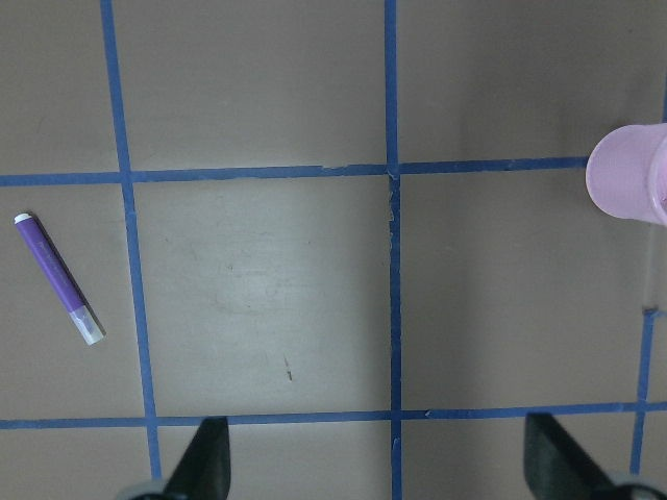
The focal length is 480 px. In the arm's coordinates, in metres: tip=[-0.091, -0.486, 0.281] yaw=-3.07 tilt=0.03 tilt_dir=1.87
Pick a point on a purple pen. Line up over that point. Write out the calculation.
Purple pen: at (28, 228)
Where the gripper would land: (350, 270)
Gap right in the picture ≈ -0.287 m
Gap up in the picture ≈ 0.047 m
Picture right, in the arm's axes = (cos(yaw), sin(yaw)) = (cos(-3.07), sin(-3.07)) = (-0.997, -0.072)
Picture up, in the arm's axes = (-sin(yaw), cos(yaw)) = (0.072, -0.997)
Move = gap right × picture right + gap up × picture up = -0.287 × (-0.997, -0.072) + 0.047 × (0.072, -0.997) = (0.290, -0.026) m
New position = tip + move = (-0.091, -0.486) + (0.290, -0.026) = (0.199, -0.512) m
Distance to move = √(0.290² + (-0.026)²) = 0.291 m
Lined up already (within 0.02 m)? 0.291 ≥ 0.02, so no
